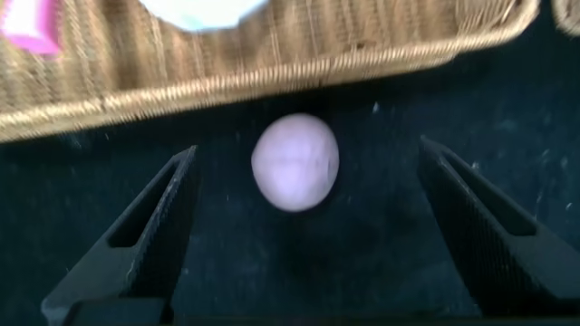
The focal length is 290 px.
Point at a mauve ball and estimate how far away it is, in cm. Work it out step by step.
Position in the image: (294, 155)
Edge pixels: (281, 117), (311, 208)
Span in the image = √((311 - 281)² + (208 - 117)²) = 96 px
Physical span ≈ 6.7 cm
Distance = focal length · physical span / span in the image = 290 · 6.7 / 96 = 20.2 cm
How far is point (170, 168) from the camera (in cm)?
10.4
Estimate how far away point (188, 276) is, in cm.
24.1
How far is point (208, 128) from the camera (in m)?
0.236
